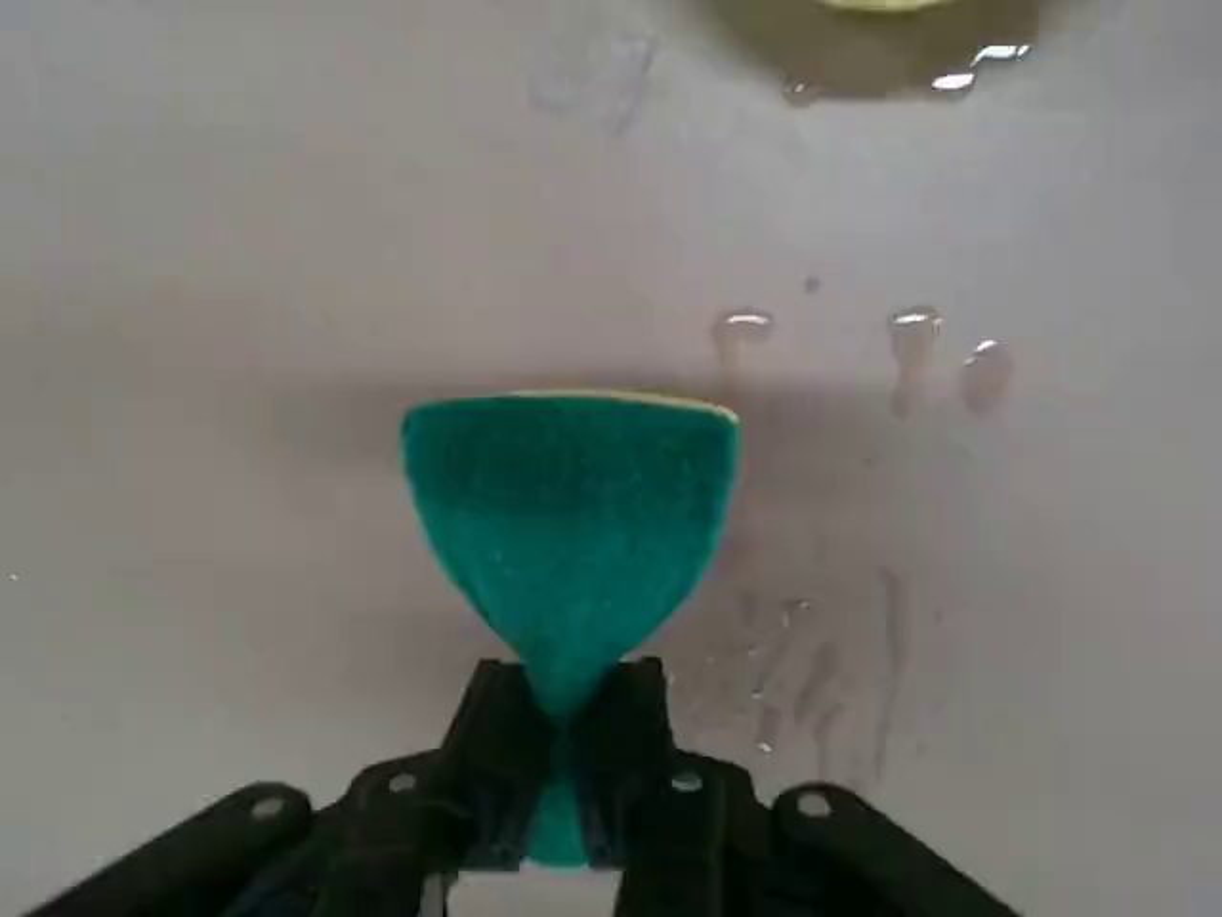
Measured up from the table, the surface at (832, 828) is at 12.4 centimeters.
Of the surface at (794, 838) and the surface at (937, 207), the surface at (937, 207) is lower.
